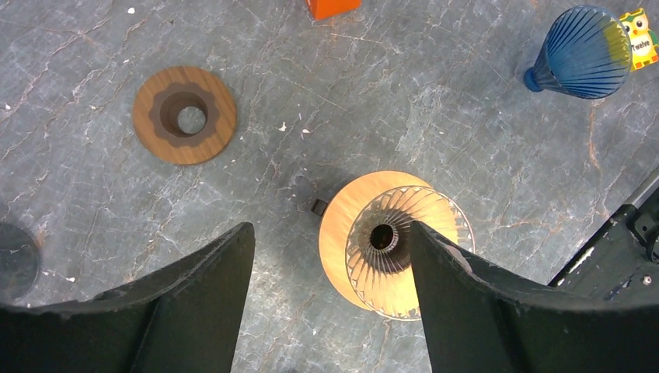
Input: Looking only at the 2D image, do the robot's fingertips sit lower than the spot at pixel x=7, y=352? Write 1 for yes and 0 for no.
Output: 0
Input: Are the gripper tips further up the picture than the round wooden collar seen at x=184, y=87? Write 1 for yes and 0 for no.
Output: 0
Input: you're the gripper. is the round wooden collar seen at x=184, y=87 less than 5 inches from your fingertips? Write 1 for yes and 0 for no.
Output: 0
